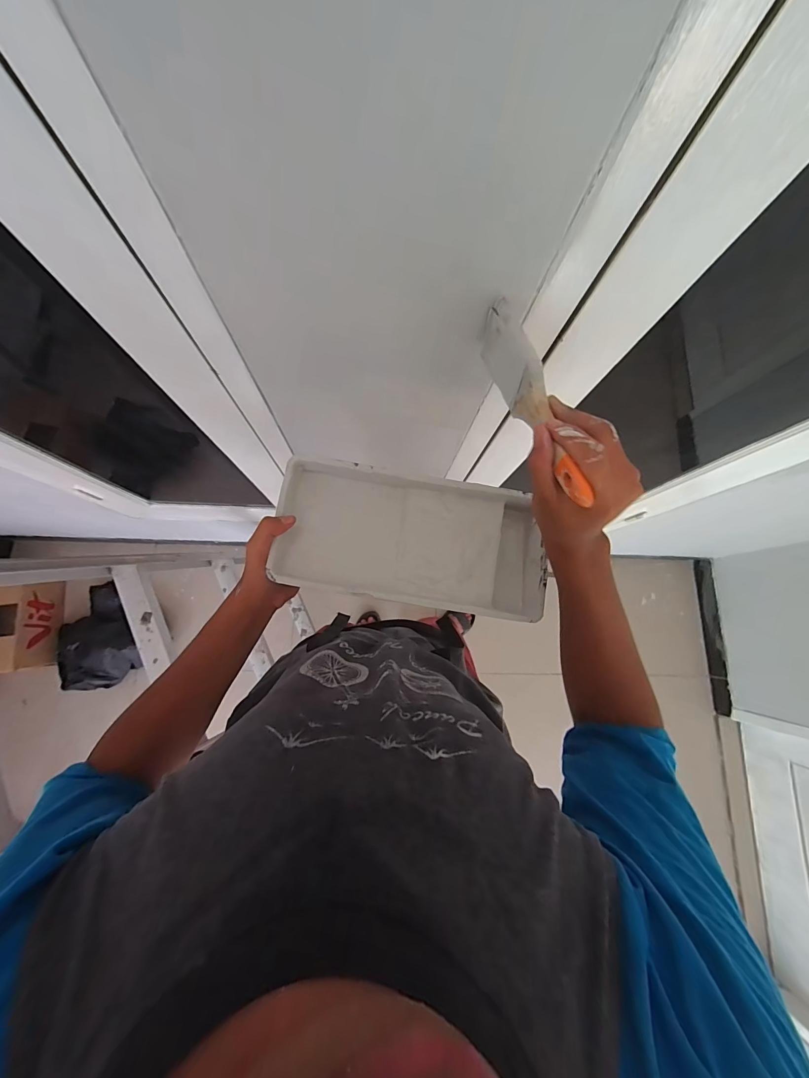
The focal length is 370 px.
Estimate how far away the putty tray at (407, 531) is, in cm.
45.9
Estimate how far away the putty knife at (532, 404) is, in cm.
31.8
